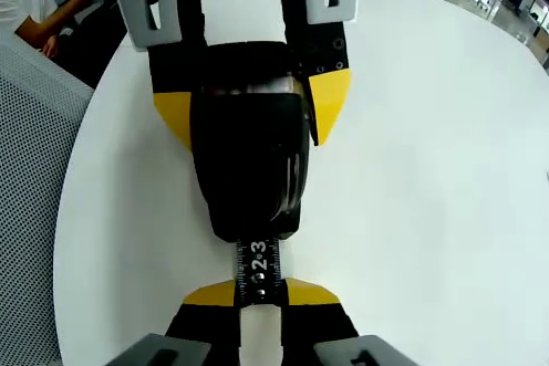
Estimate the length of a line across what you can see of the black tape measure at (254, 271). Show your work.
Real size ~ 2.4 cm
Opposite edges: (235, 272), (280, 271)
Size in the image = sqrt((280 - 235)**2 + (272 - 271)**2) = 45 px
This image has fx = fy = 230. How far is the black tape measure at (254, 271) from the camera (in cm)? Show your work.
Distance from the camera = focal length * real size / size in the image = 230 * 2.4 / 45 = 12.3 cm
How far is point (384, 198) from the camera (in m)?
0.141
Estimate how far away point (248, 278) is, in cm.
11.4
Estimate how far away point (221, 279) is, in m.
0.127
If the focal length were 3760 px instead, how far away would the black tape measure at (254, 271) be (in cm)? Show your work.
Distance from the camera = focal length * real size / size in the image = 3760 * 2.4 / 45 = 200.5 cm
